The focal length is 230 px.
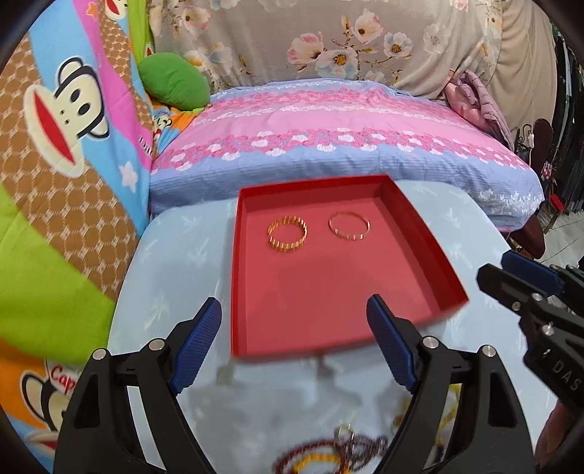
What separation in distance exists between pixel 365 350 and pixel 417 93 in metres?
1.27

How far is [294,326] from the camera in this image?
229mm

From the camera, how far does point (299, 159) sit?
410mm

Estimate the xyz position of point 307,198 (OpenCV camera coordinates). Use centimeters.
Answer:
(2.4, -6.1, 35.4)

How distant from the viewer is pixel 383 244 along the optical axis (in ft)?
0.98

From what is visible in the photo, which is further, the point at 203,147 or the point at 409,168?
the point at 203,147

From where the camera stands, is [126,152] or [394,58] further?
[394,58]

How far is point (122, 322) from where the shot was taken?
0.23 metres

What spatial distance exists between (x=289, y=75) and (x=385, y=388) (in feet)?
3.96

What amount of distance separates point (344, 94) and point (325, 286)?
873 millimetres

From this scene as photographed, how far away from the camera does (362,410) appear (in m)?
0.16

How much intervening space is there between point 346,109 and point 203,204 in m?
0.55

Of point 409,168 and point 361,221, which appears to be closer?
point 361,221

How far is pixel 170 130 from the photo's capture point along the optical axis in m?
0.54

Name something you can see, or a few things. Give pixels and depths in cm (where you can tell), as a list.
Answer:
- round light-blue table (172,255): 30.8 cm
- monkey-print blanket (66,120)
- shallow red tray (310,185): 33.7 cm
- green cushion (175,82): 58.6 cm
- pink-and-blue flowered cover (329,146): 44.3 cm

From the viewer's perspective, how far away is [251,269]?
0.28 meters

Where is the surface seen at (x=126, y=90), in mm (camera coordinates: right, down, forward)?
(-385, -342, 330)

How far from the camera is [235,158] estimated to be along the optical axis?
0.42m
